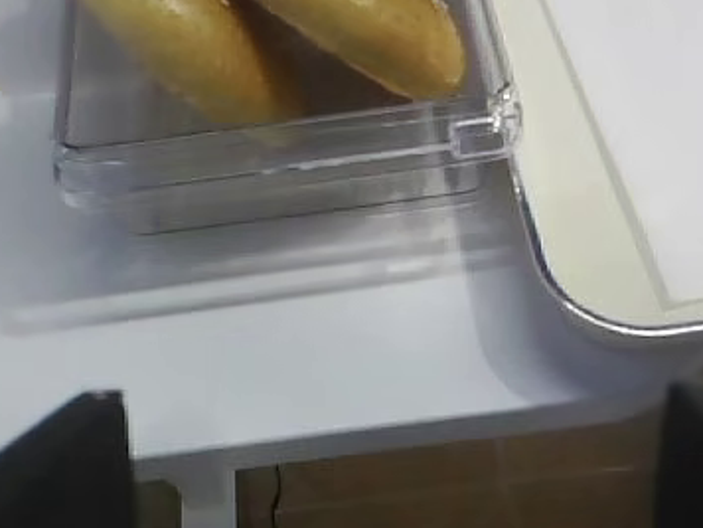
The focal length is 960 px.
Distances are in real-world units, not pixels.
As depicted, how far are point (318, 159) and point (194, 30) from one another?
4.9cm

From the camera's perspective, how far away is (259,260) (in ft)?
1.03

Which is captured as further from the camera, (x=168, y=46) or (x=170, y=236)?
(x=170, y=236)

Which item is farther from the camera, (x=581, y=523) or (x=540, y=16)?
(x=581, y=523)

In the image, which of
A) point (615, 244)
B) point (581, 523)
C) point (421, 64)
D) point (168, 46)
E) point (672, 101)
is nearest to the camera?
point (168, 46)

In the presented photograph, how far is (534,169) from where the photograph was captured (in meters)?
0.32

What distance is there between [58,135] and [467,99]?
0.386 ft

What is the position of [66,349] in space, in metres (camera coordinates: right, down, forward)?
(-0.088, 0.026, 0.301)

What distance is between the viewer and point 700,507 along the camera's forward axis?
0.10 metres

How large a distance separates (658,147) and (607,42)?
52 mm

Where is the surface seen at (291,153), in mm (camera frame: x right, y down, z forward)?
(-17, -32, 277)

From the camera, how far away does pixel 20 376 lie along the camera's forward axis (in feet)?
0.98

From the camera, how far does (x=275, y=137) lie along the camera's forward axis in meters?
0.28

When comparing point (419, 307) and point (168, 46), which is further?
point (419, 307)

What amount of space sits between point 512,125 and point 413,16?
0.04m

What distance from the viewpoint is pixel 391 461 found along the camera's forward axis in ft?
3.86

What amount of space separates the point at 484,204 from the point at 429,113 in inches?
2.05

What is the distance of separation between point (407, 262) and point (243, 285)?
0.173ft

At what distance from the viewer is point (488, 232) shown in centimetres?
31.2

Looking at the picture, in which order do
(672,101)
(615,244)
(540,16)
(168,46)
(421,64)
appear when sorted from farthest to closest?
(540,16) > (672,101) > (615,244) > (421,64) > (168,46)

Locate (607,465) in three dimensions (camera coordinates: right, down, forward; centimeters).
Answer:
(30.9, 24.3, 115.9)

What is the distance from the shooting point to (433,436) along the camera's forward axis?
286mm

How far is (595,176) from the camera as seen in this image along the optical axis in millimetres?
318
